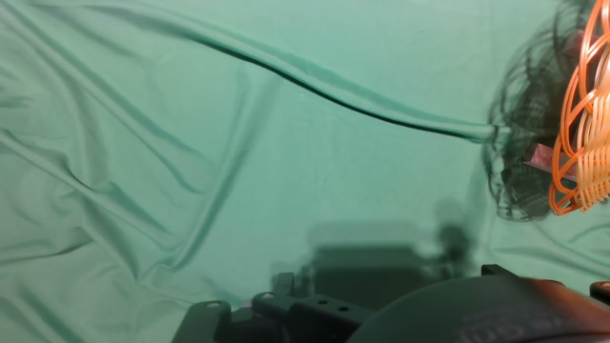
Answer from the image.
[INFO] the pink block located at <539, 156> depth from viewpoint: 0.41 m.
